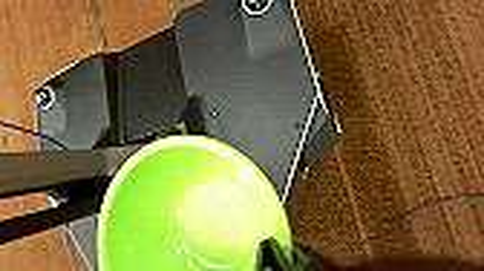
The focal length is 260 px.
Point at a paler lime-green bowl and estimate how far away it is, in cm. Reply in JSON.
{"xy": [191, 209], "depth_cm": 16.4}
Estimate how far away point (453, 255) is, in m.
0.60
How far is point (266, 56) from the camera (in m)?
0.43
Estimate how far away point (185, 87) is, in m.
0.48
